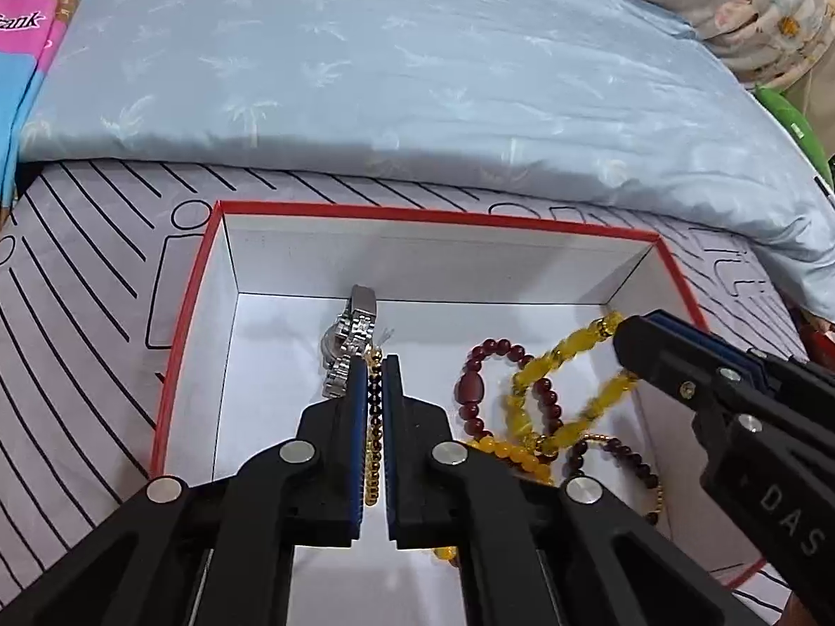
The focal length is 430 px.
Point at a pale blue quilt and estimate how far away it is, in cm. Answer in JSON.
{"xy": [382, 54], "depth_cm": 34.7}
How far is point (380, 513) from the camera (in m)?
0.15
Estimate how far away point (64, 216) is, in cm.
23.3
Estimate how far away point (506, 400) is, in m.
0.20
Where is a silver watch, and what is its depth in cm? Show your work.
Position in the image: (347, 339)
Endpoints: (325, 380), (374, 292)
Size in pixels = sqrt((374 - 325)^2 + (380 - 292)^2) = 101 px
Actual size ≈ 4.9 cm
Distance = focal length * actual size / size in pixels = 430 * 4.9 / 101 = 20.9 cm
